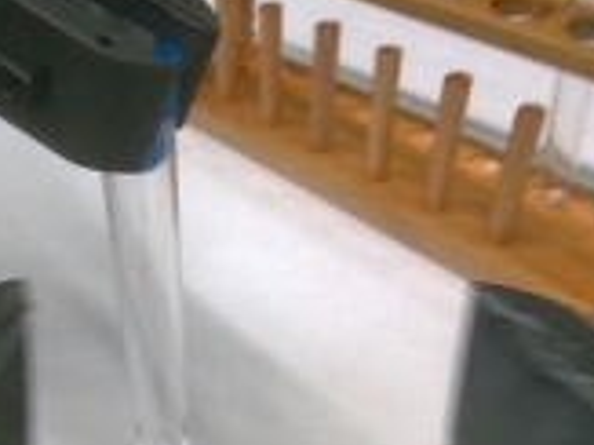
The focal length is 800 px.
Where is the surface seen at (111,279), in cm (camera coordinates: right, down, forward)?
(-7.6, 2.3, 31.6)

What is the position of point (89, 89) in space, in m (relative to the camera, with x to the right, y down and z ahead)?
(-0.034, -0.021, 0.127)

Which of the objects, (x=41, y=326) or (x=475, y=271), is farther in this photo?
(x=475, y=271)

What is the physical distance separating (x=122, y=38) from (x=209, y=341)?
0.18m

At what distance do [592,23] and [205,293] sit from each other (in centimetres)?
16.8

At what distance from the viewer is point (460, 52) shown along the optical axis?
0.48m

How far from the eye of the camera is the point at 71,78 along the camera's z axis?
0.414 feet

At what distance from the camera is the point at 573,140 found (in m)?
0.33

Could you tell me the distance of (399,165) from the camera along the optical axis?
0.36m

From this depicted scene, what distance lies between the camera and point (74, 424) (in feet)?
0.84

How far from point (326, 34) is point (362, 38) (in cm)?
17.0

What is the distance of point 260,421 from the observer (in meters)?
0.26

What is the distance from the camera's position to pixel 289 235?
0.34 metres

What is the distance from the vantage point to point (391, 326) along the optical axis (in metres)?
0.30

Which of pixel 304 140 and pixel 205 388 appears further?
pixel 304 140

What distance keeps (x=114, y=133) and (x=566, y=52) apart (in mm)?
206

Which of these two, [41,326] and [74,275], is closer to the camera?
[41,326]
